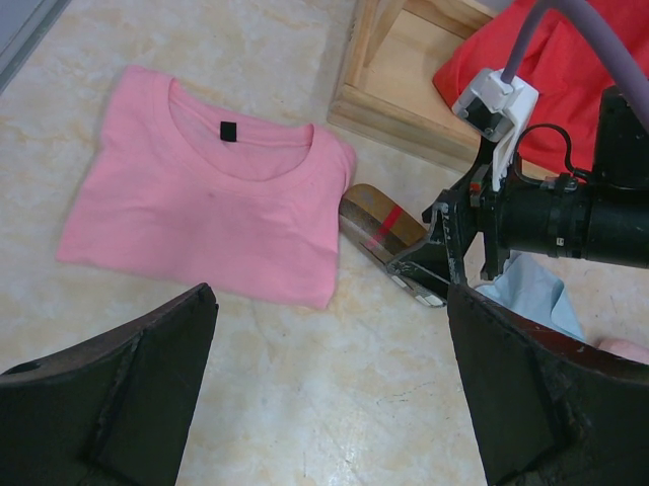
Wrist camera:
> How far would my fingertips travel in a straight line to get to the light-blue cloth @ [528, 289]? (in mm) Roughly is fine.
397 mm
